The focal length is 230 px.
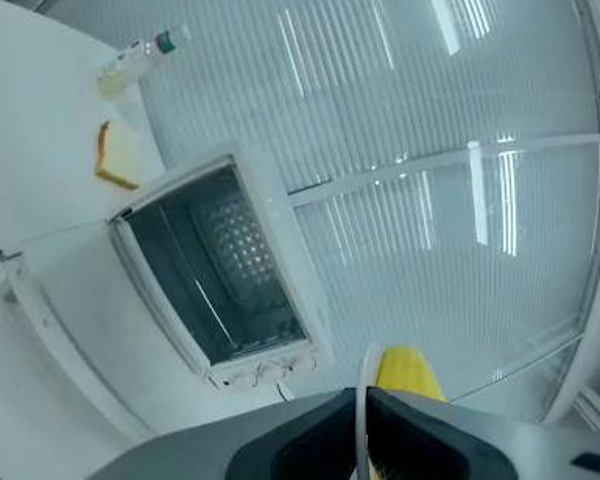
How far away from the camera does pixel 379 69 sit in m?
0.513

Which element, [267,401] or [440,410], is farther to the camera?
[267,401]

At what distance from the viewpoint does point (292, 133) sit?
57.4 cm

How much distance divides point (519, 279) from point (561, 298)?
377 mm

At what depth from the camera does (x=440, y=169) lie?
22.27 inches

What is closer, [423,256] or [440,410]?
[440,410]

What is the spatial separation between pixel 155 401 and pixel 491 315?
1.046m

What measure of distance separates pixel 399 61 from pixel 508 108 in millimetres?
360

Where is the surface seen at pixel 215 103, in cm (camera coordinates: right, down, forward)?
(-21.9, -34.2, 56.7)

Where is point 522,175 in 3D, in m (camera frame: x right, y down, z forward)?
(0.686, -0.237, 0.538)

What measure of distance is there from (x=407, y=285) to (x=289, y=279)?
46.3 centimetres

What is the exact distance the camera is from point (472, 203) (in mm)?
581

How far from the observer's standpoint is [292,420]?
2.67 inches

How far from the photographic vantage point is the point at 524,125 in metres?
0.495

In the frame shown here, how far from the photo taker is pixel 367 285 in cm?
67.9

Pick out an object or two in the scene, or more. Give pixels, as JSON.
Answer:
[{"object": "yellow food", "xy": [405, 374]}]

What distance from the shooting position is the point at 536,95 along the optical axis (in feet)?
1.515

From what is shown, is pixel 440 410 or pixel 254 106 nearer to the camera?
pixel 440 410
